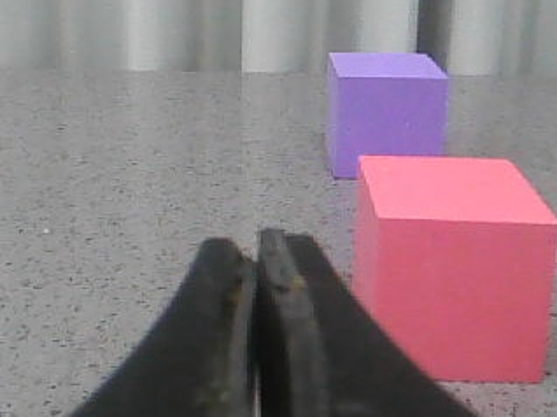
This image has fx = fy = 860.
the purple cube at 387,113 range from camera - 47.0cm.
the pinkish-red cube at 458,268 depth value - 29.2cm.
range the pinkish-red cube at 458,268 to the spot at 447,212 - 1.9cm.
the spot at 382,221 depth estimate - 28.6cm.
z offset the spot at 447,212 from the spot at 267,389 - 17.9cm.
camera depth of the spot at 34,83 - 65.6cm.
